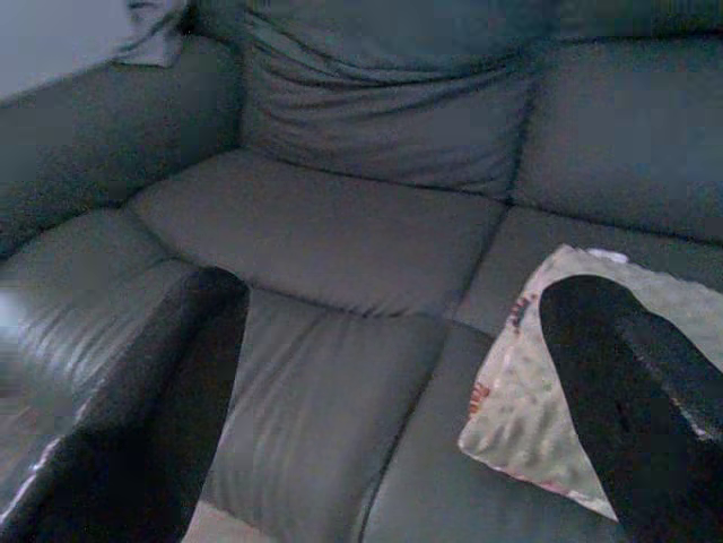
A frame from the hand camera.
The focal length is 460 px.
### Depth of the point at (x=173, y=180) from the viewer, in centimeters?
78.5

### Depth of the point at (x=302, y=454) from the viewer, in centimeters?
40.4

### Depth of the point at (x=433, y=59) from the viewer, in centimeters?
69.5

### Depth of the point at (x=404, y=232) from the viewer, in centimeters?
65.1

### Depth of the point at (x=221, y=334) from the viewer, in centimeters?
8.5

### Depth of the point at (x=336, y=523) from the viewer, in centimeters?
38.2

